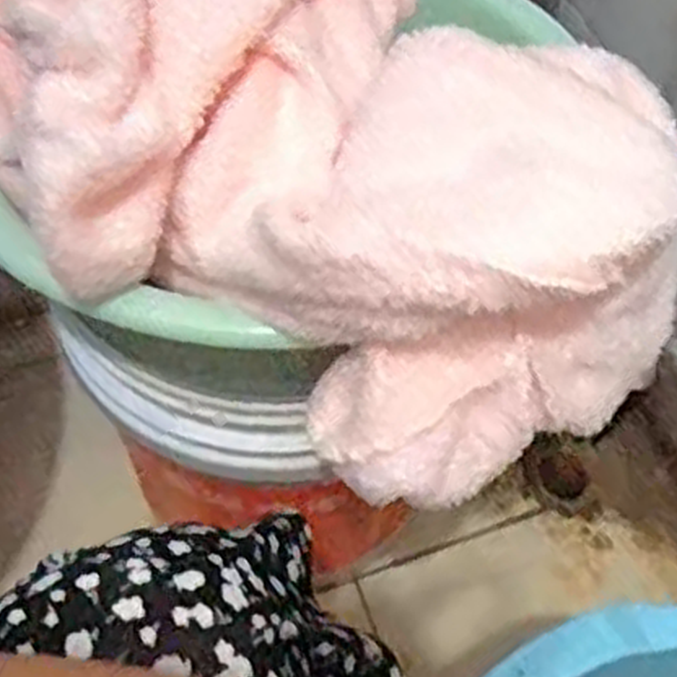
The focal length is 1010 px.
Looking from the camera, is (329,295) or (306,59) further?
(306,59)

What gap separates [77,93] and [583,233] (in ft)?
0.68

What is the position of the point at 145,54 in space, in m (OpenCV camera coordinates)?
(-0.081, -0.120, 0.416)

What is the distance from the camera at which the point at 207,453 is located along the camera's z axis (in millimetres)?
617

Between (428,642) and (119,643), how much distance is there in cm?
56.0

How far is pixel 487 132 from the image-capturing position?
379 mm

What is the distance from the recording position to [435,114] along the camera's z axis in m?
0.39

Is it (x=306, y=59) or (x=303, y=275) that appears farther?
(x=306, y=59)

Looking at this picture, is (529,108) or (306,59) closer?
(529,108)

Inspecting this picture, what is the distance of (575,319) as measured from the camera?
1.374 feet

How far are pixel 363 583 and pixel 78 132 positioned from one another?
0.58 meters

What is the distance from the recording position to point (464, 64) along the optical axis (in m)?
0.40

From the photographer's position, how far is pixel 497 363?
41.4 cm

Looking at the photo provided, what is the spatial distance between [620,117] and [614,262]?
6.6cm

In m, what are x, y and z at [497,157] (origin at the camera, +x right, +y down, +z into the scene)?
(0.060, -0.069, 0.374)

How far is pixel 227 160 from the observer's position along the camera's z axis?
17.55 inches

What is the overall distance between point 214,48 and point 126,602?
0.23 meters

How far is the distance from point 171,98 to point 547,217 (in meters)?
0.17

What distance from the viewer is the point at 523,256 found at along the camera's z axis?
1.162ft

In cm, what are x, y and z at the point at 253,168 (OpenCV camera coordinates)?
(-3.8, -7.7, 44.9)

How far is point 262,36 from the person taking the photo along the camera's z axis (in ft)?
1.45
